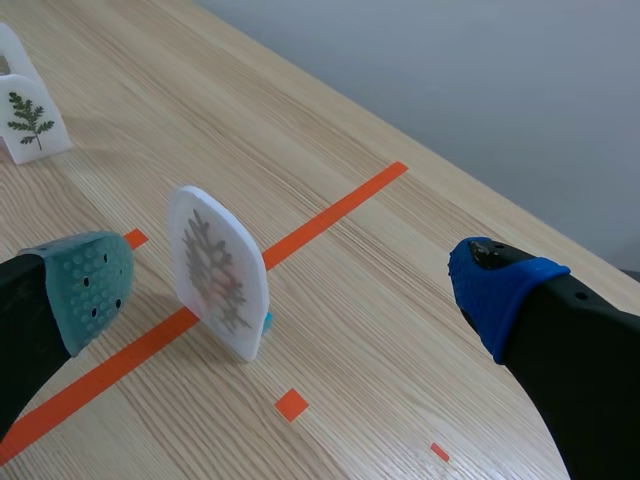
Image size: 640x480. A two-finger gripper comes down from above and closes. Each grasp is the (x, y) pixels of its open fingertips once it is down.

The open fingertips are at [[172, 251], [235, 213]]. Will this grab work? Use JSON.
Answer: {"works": true}

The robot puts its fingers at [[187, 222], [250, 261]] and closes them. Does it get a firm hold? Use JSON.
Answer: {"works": false, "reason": "too_narrow"}

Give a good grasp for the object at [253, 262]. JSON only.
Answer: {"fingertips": [[167, 252], [222, 202]]}

